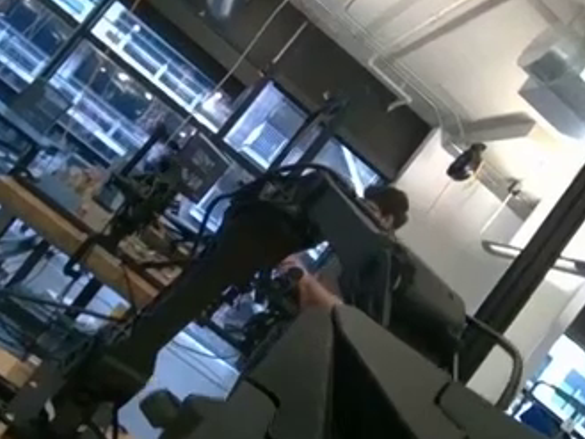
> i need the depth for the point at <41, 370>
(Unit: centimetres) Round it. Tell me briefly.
The point at <41, 370> sits 72 cm from the camera.
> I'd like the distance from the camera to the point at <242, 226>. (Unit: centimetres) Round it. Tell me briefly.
The depth of the point at <242, 226> is 58 cm.
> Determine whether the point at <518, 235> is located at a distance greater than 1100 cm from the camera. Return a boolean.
False
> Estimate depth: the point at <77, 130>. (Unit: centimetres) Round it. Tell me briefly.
The point at <77, 130> appears at a camera distance of 416 cm.
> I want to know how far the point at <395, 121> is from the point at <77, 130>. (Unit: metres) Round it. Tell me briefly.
As the crow flies, the point at <395, 121> to the point at <77, 130> is 2.48 m.
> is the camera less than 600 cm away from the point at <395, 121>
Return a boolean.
True
